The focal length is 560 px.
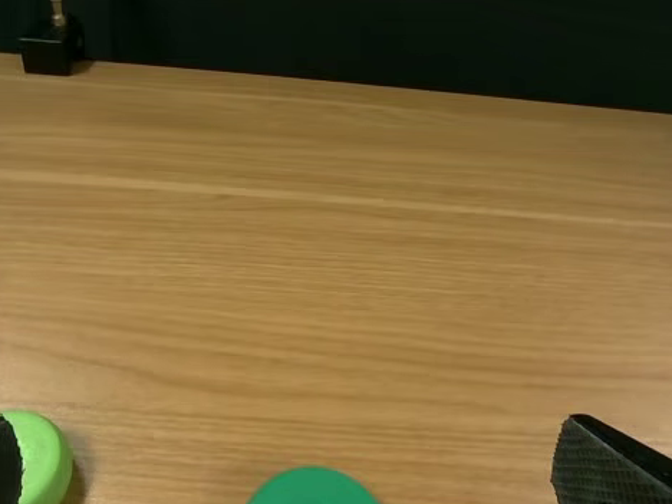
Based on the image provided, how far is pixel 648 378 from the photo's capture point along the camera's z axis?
322 millimetres

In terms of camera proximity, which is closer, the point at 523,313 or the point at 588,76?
the point at 523,313

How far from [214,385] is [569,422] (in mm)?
206

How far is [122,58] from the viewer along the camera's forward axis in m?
0.67

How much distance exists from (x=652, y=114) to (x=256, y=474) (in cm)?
61.2

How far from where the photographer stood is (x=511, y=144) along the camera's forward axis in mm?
534

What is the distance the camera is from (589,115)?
0.62m

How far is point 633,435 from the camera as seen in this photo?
0.29 meters

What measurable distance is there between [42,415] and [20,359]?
3.8 cm

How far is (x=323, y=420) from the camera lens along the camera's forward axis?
26.6cm

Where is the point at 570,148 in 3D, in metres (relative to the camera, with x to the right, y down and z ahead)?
(0.220, -0.098, 0.545)

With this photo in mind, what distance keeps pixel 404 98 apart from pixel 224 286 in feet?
1.14

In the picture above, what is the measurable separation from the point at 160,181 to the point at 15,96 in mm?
201

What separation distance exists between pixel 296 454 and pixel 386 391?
0.197ft

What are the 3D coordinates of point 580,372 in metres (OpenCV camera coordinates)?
(0.132, 0.066, 0.317)

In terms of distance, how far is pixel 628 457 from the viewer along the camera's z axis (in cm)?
7.9

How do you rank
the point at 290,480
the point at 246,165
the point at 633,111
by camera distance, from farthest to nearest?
the point at 633,111
the point at 246,165
the point at 290,480

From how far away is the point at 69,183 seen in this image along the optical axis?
1.269ft

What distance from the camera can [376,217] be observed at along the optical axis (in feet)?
1.34

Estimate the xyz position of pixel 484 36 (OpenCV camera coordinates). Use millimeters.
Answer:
(171, -250, 657)

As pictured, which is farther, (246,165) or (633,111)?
(633,111)

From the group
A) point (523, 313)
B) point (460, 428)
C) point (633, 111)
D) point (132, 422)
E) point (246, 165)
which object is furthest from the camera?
point (633, 111)

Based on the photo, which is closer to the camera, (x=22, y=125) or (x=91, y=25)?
(x=22, y=125)
